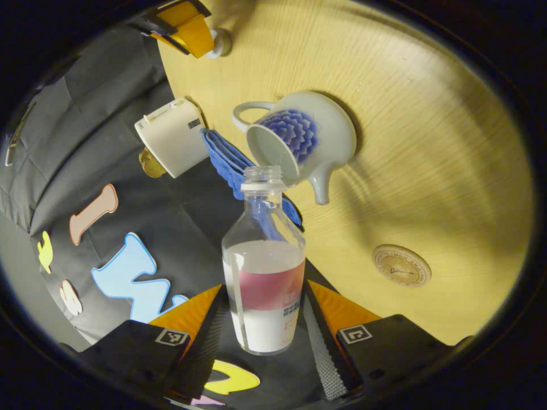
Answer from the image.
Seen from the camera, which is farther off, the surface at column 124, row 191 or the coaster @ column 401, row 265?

I think the surface at column 124, row 191.

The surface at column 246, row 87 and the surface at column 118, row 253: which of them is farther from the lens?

The surface at column 118, row 253, by depth.

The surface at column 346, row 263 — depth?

33.1 cm.

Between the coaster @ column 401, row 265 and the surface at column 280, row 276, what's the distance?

The distance is about 18.7 cm.

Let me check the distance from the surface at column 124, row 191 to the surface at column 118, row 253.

25.5 cm

